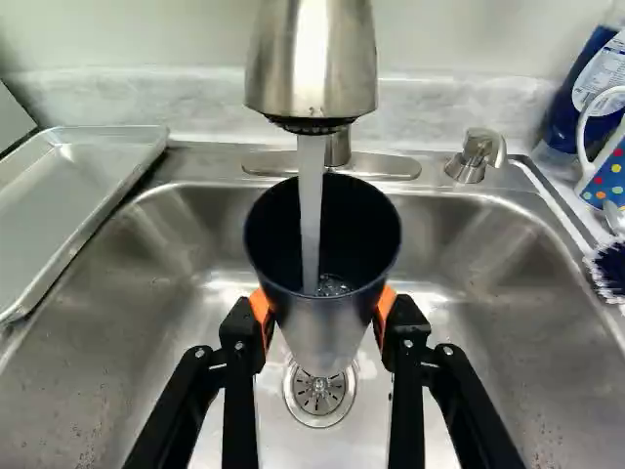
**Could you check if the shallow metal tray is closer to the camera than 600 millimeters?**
Yes

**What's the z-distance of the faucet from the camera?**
75 millimeters

